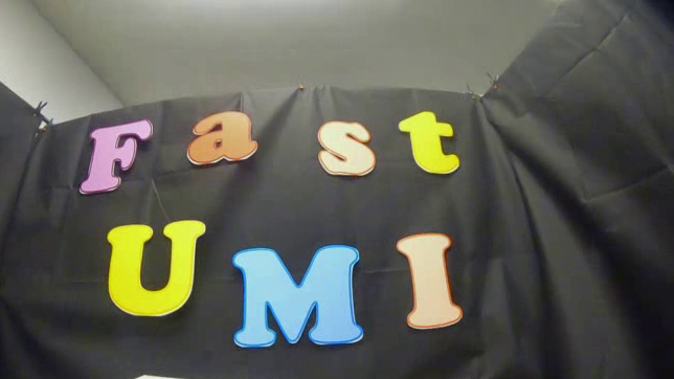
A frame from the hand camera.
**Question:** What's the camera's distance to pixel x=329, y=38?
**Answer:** 225.2 cm

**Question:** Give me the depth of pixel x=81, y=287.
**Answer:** 76.1 cm

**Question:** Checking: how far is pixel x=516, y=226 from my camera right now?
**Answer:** 97.5 cm

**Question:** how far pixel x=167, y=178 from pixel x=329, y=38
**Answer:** 182.9 cm

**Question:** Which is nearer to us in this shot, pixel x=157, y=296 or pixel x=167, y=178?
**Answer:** pixel x=157, y=296

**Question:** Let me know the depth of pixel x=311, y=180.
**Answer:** 102.7 cm

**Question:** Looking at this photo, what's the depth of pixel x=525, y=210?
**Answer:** 99.7 cm

